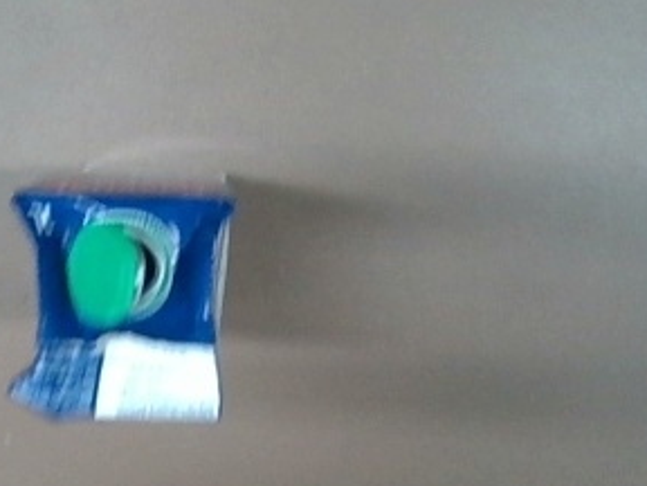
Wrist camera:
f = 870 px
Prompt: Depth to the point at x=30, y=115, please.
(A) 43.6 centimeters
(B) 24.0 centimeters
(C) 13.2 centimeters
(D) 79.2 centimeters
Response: A

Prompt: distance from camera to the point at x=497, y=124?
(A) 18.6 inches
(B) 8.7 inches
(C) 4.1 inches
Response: A

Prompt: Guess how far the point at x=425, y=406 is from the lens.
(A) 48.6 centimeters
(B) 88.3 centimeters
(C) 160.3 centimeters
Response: A

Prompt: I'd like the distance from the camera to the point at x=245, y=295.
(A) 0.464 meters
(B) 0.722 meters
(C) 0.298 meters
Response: A

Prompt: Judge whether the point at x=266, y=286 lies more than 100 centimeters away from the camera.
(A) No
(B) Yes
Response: A

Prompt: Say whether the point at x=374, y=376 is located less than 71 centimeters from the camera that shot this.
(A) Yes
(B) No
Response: A

